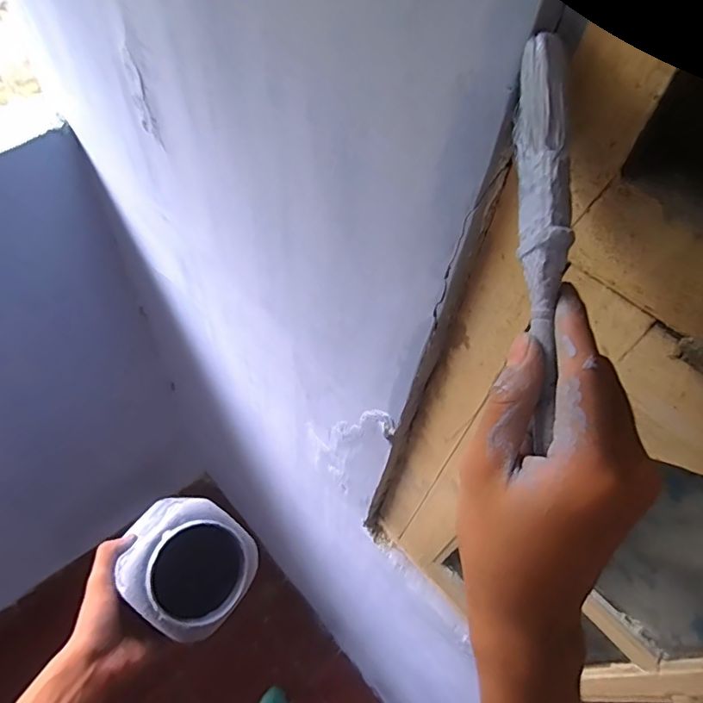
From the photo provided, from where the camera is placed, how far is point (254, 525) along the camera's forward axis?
2007mm

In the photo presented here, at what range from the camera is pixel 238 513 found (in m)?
2.06

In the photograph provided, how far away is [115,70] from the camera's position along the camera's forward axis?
0.58 meters

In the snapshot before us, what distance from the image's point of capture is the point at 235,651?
1.85m

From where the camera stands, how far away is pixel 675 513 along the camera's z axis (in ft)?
1.56

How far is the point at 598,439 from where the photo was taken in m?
0.18

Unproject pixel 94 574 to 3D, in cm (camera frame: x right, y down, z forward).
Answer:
(-25.1, 21.7, 48.4)

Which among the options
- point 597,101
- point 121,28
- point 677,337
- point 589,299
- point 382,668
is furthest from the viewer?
point 382,668

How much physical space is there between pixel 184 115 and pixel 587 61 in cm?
42.9

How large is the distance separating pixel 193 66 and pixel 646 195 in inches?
15.61

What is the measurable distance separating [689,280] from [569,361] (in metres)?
0.09

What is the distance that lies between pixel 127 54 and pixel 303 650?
1.97 meters

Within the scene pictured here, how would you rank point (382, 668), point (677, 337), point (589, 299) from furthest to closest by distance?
point (382, 668) → point (589, 299) → point (677, 337)

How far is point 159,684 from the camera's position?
68.72 inches

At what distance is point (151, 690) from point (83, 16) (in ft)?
6.54

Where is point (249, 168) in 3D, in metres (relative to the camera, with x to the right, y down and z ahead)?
(-0.097, -0.173, 0.468)

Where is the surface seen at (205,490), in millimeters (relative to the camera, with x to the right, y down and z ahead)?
(-628, 599, 2130)

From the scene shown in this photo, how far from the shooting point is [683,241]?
22.8cm

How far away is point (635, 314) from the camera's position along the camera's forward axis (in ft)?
0.87

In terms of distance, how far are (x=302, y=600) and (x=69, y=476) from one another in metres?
1.01

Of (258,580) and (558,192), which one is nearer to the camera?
(558,192)

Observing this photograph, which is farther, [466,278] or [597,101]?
[466,278]

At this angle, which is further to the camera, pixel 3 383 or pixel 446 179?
pixel 3 383
